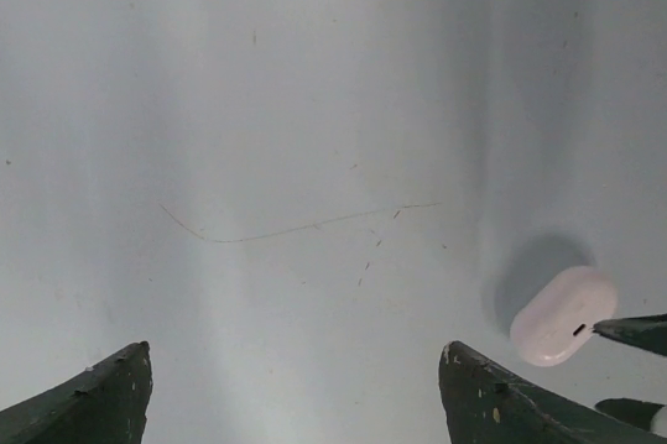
Q1. how far left or right do the fingers have to go to be in line with the white charging case near (574, 303)
[cm] Digits only. Count right as positive.
A1. 16.6

Q2. What's the approach distance from the fingertips to the white charging case near (574, 303) (cm)? Digits only.
A2. 11.5

